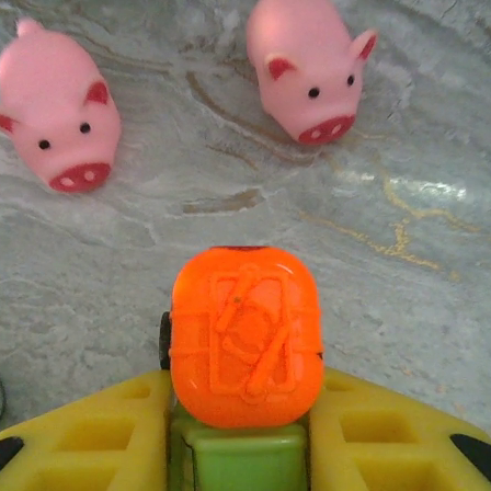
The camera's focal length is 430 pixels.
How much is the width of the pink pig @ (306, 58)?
3.9 centimeters

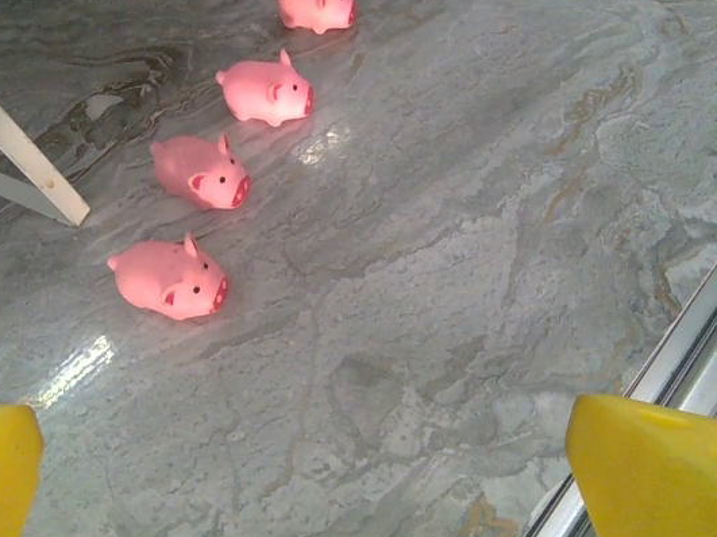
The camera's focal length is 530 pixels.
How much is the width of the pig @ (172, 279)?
4.4 centimeters

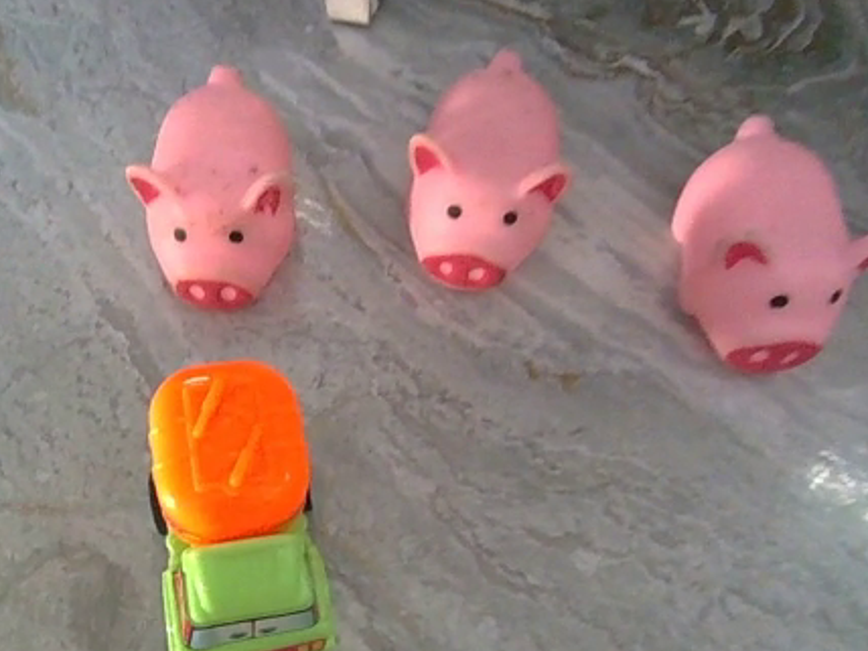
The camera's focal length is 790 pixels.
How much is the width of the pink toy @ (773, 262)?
4.1 centimeters

